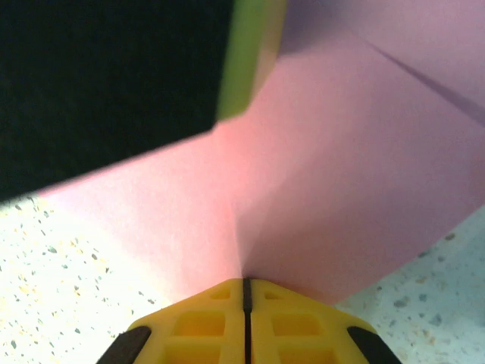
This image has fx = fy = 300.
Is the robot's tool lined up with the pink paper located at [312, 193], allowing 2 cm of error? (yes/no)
No
